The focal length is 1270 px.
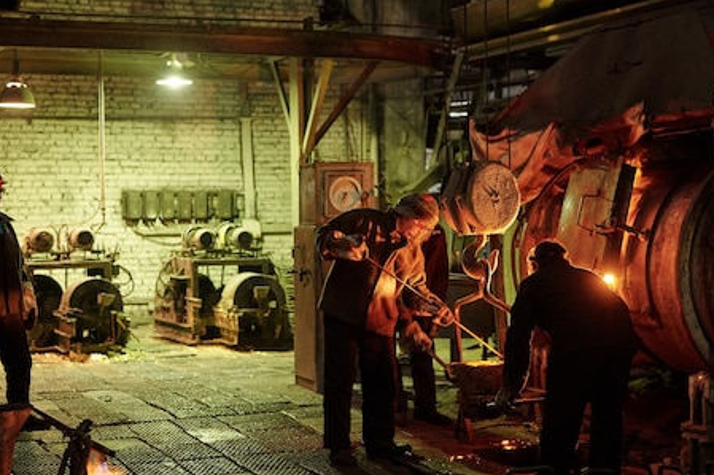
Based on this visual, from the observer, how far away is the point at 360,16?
2046 centimetres

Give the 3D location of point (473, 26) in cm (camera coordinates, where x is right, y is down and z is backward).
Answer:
(126, -230, -1377)

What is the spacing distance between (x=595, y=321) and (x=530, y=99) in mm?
3913

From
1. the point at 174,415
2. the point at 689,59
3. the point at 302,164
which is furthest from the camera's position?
the point at 302,164

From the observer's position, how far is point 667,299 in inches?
370

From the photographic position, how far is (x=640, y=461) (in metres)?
9.44

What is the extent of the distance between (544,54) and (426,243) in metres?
5.78

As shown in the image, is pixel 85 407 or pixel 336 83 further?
pixel 336 83

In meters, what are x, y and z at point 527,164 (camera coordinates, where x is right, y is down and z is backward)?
(1.45, -0.63, -10.80)

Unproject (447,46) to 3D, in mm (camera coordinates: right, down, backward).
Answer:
(1169, -2463, -16335)

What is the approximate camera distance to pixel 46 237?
16.5 meters

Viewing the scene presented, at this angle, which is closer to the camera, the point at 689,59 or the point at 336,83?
the point at 689,59

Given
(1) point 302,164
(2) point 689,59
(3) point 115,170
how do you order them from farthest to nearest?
(3) point 115,170, (1) point 302,164, (2) point 689,59

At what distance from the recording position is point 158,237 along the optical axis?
19544 millimetres

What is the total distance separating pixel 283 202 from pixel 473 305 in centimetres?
680

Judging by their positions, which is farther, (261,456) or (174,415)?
(174,415)

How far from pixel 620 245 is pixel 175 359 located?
7031mm

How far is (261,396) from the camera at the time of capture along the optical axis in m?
12.4

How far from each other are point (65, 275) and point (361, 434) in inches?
321

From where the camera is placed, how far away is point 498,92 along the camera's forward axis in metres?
17.5

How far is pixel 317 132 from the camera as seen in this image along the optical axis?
50.0 feet

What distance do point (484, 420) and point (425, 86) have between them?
9765 mm

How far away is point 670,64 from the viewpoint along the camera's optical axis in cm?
962
